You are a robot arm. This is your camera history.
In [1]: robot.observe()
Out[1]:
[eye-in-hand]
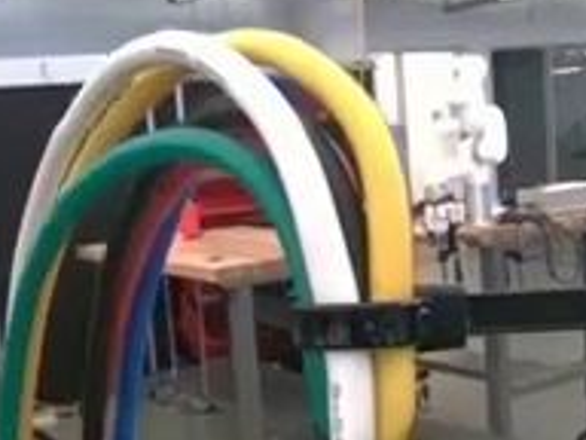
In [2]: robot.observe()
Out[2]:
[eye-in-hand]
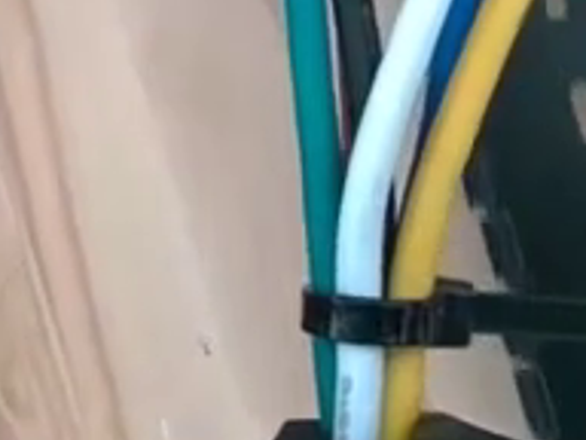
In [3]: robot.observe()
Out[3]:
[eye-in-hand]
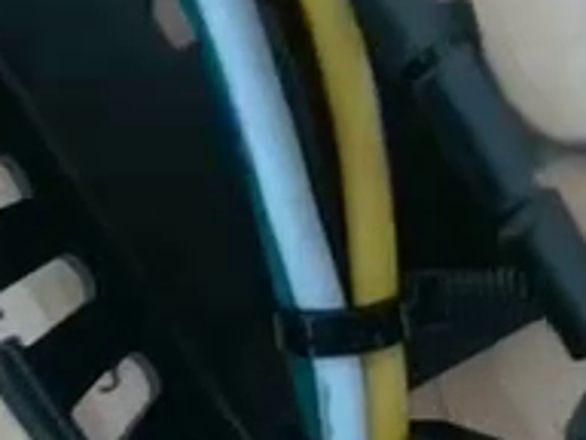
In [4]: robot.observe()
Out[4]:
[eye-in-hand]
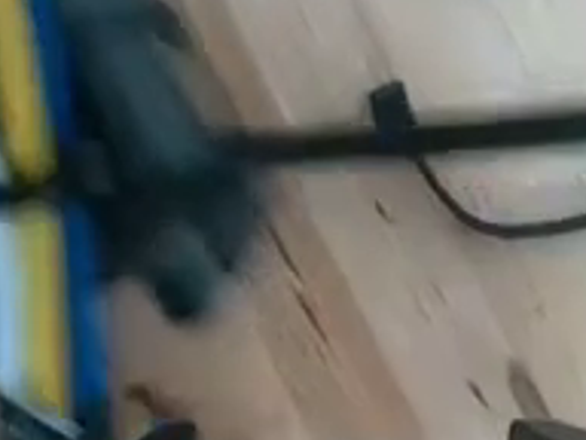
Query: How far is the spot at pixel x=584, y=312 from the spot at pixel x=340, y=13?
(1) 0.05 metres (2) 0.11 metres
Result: 1
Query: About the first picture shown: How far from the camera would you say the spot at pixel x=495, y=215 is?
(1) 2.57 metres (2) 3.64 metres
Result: 2
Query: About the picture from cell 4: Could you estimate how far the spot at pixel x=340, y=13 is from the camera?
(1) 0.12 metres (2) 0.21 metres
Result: 1
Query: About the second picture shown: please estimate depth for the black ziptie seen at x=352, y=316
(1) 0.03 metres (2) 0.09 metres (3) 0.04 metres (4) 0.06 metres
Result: 2
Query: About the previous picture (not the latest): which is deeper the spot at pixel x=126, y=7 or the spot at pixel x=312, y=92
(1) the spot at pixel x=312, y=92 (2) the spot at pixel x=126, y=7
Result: 2
